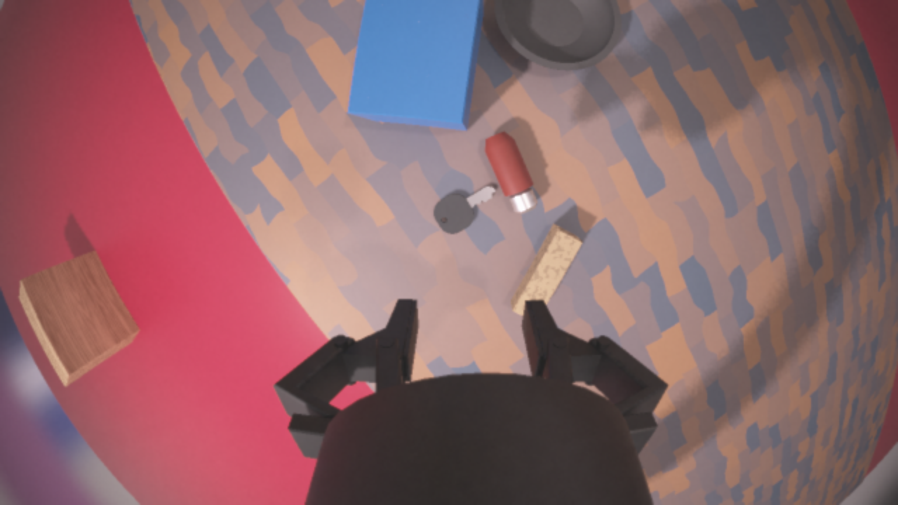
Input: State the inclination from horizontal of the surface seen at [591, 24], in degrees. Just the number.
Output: 34
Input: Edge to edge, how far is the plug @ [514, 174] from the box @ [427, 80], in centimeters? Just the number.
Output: 1.3
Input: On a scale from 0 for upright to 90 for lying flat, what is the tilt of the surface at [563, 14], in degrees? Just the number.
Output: 90
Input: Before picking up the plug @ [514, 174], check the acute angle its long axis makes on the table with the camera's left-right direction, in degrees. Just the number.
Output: 65
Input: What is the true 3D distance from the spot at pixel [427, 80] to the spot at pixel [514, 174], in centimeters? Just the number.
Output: 7.6
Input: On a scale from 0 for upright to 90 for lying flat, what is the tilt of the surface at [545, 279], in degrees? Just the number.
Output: 90
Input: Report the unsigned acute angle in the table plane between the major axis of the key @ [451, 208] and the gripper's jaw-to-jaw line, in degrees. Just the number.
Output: 33
